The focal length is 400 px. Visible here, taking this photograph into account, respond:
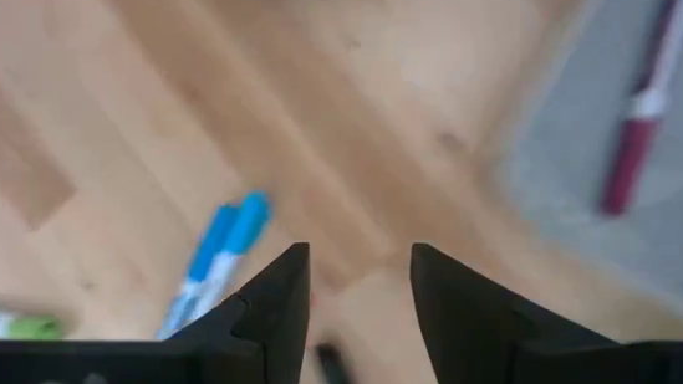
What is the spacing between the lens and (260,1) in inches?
8.53

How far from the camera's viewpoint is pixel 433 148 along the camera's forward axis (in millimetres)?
211

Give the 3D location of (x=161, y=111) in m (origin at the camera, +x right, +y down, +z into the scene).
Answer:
(-0.105, -0.047, 0.229)

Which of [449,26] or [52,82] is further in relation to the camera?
[52,82]

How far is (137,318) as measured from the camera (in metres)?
0.240

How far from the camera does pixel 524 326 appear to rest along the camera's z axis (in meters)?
0.064

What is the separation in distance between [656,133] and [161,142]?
0.842ft

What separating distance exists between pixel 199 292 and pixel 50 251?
0.107 meters

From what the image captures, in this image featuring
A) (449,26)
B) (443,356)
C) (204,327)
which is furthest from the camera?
(449,26)

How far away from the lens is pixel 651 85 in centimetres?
19.4

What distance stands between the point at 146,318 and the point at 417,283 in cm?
20.2

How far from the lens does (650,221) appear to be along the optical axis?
20.0 cm

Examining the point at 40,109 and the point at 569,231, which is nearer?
the point at 569,231

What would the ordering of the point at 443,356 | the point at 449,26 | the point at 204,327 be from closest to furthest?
the point at 204,327 < the point at 443,356 < the point at 449,26

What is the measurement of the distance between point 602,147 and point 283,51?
0.169m

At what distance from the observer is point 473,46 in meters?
0.205

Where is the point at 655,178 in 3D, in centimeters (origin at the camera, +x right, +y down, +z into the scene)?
(15.0, -0.7, 19.8)

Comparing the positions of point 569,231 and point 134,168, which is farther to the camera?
point 134,168

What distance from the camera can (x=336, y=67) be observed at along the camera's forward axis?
21.4 centimetres

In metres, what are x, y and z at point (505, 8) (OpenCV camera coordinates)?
(0.081, -0.091, 0.202)

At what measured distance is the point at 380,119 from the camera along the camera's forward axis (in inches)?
8.40

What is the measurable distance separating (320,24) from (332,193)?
0.298ft

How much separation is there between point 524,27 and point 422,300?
6.51 inches
